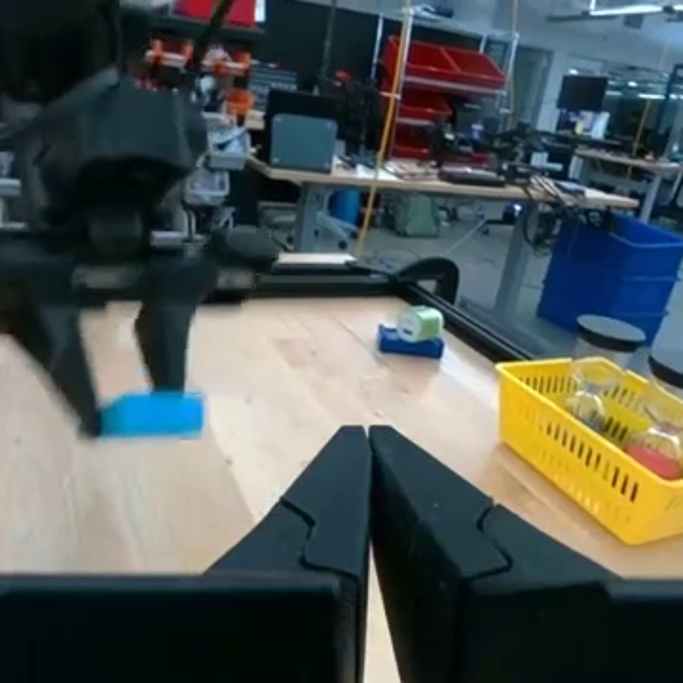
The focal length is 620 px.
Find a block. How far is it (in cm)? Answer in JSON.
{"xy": [160, 414], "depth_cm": 26.4}
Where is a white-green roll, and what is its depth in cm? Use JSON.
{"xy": [422, 321], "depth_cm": 57.8}
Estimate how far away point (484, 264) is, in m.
3.86
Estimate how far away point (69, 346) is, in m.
0.27
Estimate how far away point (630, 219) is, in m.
2.97
